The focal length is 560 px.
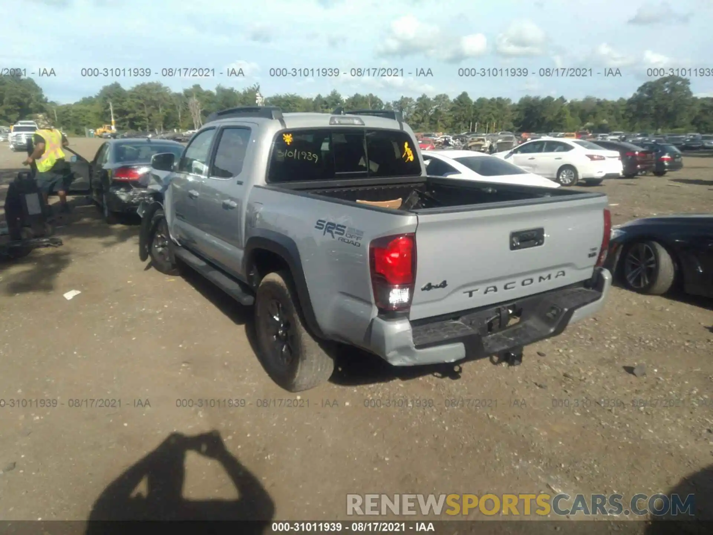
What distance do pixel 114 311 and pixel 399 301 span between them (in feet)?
13.1

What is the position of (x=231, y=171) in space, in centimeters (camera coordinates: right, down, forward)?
(-110, -84, 488)

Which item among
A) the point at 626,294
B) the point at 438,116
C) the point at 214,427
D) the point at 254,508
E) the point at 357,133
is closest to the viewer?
the point at 254,508

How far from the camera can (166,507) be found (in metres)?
3.03

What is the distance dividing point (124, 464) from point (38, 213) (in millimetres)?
6612

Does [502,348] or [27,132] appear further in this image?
[27,132]

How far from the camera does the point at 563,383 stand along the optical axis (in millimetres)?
4301

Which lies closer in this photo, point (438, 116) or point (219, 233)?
point (219, 233)

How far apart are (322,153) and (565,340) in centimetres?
278

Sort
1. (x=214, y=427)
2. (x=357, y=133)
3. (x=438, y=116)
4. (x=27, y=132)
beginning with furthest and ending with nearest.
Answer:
(x=438, y=116), (x=27, y=132), (x=357, y=133), (x=214, y=427)

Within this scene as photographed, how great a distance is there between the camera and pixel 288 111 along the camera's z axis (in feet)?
17.2

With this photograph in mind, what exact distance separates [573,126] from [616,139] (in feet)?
115

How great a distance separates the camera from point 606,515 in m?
2.95

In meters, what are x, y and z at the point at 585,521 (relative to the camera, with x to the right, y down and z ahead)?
(1.21, 1.34, 2.93)

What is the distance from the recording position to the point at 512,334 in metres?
3.65

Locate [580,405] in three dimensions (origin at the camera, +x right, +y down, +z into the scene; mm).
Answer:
(1611, 992, 3990)

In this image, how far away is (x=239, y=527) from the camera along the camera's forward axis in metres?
2.89

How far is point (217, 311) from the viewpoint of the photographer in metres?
5.94

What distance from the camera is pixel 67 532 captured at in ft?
9.36

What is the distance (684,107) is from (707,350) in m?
80.7

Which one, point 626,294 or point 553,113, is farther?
point 553,113

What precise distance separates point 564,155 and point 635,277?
12461 millimetres

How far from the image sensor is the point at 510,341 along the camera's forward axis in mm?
3576
